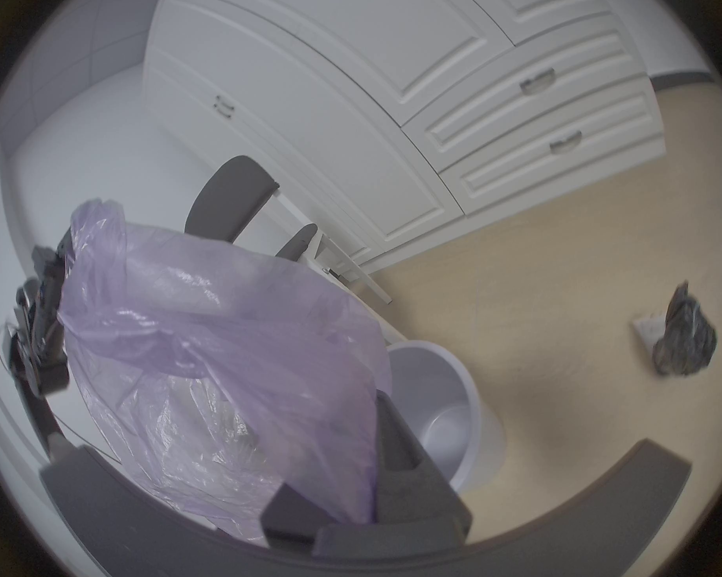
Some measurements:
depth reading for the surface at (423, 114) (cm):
44.5
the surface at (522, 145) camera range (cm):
39.7
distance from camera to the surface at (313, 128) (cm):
57.8
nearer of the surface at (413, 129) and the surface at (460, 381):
surface at (460, 381)
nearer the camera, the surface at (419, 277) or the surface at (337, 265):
surface at (419, 277)
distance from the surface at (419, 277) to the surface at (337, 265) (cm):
54.4
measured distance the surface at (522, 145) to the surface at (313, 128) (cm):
65.7
